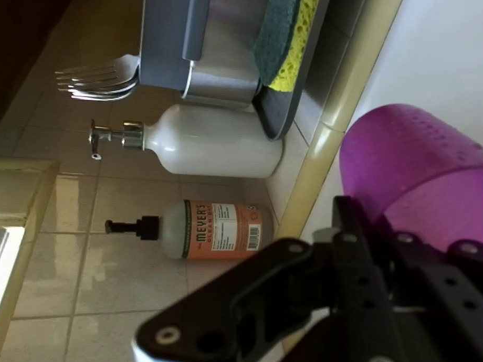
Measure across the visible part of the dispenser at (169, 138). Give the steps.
Real span ≈ 20.2 cm
Edge pixels: (89, 134), (281, 144)
Apparent span = √((281 - 89)² + (144 - 134)²) = 192 px
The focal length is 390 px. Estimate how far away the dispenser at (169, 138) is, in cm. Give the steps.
Distance = focal length × real span / apparent span = 390 × 20.2 / 192 = 41.0 cm
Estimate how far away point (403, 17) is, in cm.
30.4
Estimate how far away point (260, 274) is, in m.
0.11
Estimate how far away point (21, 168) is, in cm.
50.4
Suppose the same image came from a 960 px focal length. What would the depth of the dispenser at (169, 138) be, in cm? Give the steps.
Distance = focal length × real span / apparent span = 960 × 20.2 / 192 = 101.0 cm
